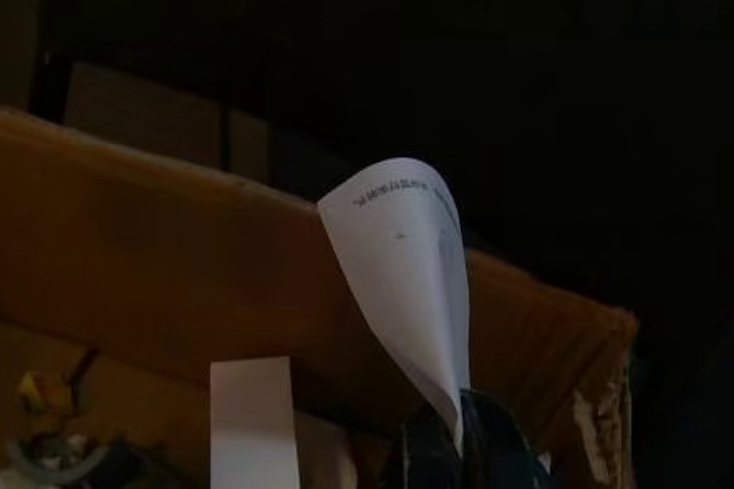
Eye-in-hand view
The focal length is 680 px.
### Compared to 3.8 centimetres, is the curled white paper slip at (411, 264) wider? Return a boolean.
False

